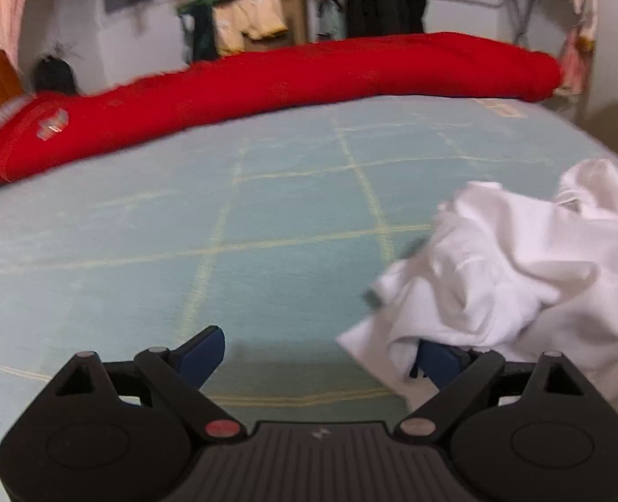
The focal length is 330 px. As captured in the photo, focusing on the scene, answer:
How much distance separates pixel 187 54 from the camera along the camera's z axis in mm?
1558

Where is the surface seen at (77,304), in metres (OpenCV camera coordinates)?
(-0.216, 0.049, 0.250)

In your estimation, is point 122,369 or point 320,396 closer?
point 122,369

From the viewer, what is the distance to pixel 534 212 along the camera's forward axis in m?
0.128

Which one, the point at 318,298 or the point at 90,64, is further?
the point at 90,64

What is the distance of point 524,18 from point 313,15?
149.8cm

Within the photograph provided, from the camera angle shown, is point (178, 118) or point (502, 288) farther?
point (178, 118)

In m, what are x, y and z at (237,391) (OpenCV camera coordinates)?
(-0.043, 0.084, 0.183)

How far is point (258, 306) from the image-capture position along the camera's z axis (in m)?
0.236

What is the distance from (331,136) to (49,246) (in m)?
0.440

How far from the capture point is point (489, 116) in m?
0.545

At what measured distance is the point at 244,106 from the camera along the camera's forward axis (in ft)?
2.058

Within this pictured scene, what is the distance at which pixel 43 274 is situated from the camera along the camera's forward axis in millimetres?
293

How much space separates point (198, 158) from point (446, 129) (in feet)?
1.317

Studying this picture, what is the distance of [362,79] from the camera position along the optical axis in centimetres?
63.3

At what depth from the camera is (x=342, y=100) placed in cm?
64.9

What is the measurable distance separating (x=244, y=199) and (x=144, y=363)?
28.7 centimetres

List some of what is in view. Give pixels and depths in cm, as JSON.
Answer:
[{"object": "white garment", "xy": [538, 264], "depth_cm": 11.8}]
